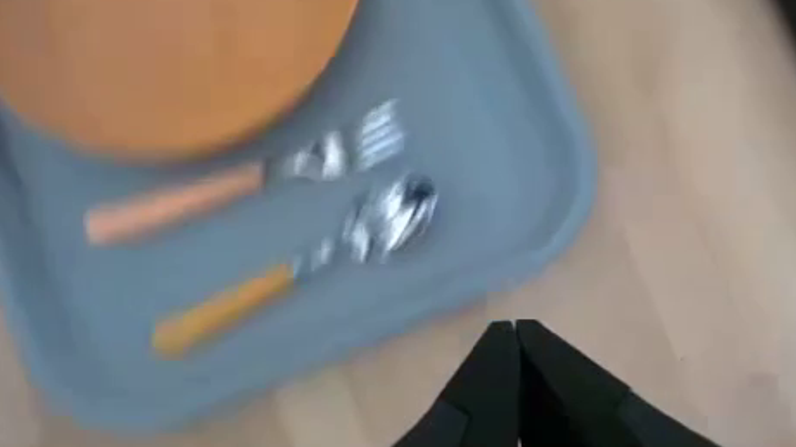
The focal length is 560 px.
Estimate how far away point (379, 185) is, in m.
0.35
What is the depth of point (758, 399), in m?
0.33
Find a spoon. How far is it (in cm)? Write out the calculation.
Pixel: (387, 220)
Edges: (165, 356), (435, 192)
Size in the image = sqrt((435 - 165)^2 + (356 - 192)^2) = 316 px
Physical size ≈ 19.2 cm
Distance = focal length * physical size / size in the image = 560 * 19.2 / 316 = 34.0 cm
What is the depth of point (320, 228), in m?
0.35
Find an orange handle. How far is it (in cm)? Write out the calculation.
Pixel: (132, 220)
Edges: (87, 231), (263, 181)
Size in the image = sqrt((263 - 87)^2 + (231 - 181)^2) = 183 px
Physical size ≈ 11.6 cm
Distance = focal length * physical size / size in the image = 560 * 11.6 / 183 = 35.5 cm
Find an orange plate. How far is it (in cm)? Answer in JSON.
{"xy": [151, 47], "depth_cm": 35.1}
